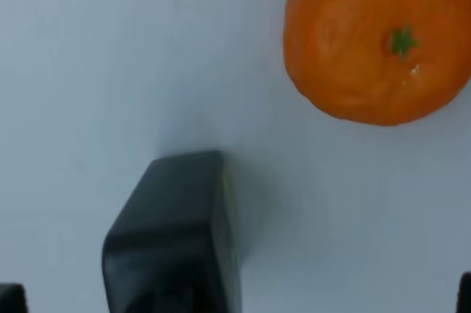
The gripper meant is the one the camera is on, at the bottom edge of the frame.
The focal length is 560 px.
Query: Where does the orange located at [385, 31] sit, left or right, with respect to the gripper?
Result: right
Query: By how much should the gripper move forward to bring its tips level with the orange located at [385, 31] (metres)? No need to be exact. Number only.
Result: 0.10
